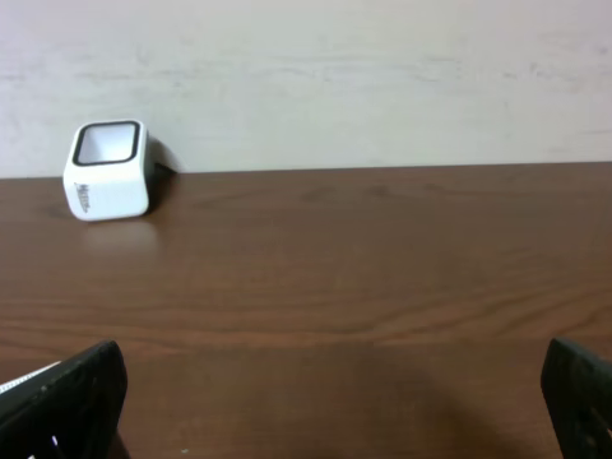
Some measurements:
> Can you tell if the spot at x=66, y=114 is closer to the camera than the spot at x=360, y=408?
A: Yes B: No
B: No
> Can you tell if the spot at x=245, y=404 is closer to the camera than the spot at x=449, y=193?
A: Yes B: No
A: Yes
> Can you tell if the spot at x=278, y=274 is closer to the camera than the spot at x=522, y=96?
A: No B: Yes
B: Yes
